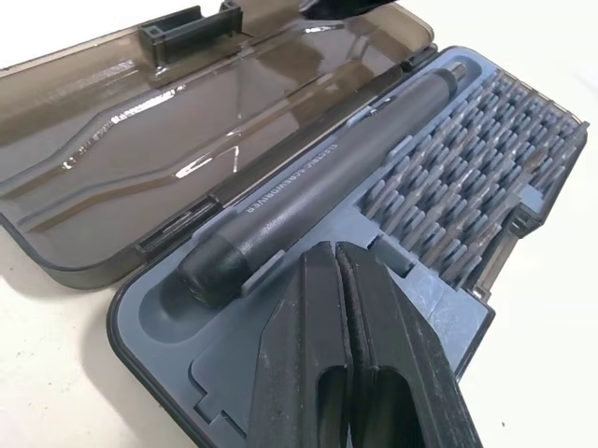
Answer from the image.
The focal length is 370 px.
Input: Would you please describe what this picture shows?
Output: A black gripper is positioned over an open case that holds a dark electric screwdriver and rows of small metal bits, resting on a white surface.
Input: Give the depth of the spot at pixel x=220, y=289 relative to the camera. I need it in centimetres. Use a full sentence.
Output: The camera is separated from the spot at pixel x=220, y=289 by 9.5 centimeters.
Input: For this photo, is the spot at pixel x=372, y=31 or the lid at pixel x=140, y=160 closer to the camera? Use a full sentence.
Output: Looking at the spot at pixel x=372, y=31 and the lid at pixel x=140, y=160, the camera sits closer to the lid at pixel x=140, y=160.
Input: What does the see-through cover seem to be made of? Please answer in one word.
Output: Plastic
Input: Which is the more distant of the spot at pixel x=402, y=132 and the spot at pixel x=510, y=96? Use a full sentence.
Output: Depth comparison of the spot at pixel x=402, y=132 and the spot at pixel x=510, y=96: the farther is the spot at pixel x=510, y=96.
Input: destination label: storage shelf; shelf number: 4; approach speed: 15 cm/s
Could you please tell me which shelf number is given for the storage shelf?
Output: The shelf number given is 4.
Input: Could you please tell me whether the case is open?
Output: Yes, the case is open.
